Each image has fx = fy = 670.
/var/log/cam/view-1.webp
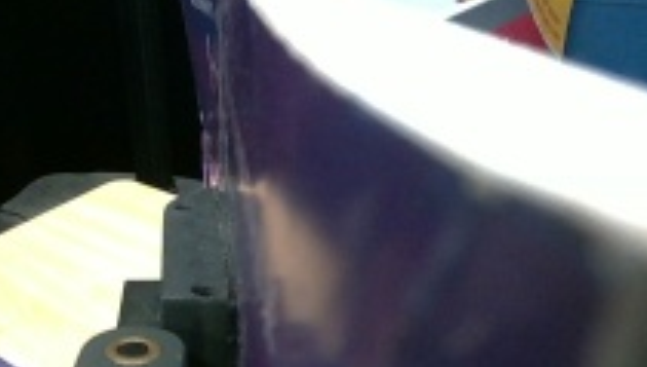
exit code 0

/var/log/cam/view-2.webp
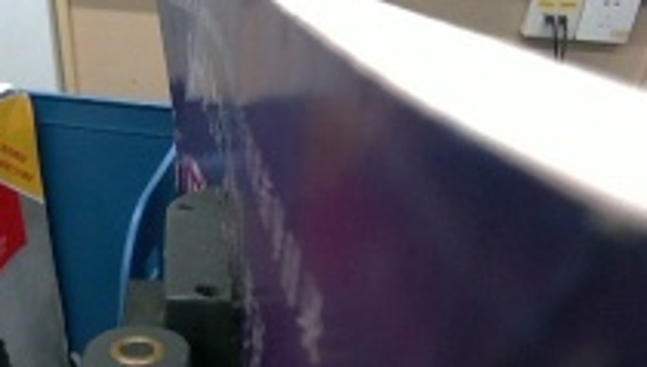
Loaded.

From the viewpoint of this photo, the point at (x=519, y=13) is 1.3 metres away.
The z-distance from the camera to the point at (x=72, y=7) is 1.3 metres.
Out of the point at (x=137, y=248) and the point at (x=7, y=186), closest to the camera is the point at (x=137, y=248).
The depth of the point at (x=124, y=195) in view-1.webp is 0.8 metres.
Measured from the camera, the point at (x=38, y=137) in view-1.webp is 1.8 metres away.
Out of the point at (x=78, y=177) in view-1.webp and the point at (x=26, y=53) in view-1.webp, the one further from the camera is the point at (x=78, y=177) in view-1.webp.
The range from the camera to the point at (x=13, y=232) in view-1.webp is 0.7 metres.
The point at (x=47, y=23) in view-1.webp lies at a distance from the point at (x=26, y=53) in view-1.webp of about 0.1 metres.
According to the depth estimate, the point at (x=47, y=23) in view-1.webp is 1.7 metres from the camera.
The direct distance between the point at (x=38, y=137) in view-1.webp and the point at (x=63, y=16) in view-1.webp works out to 0.3 metres.
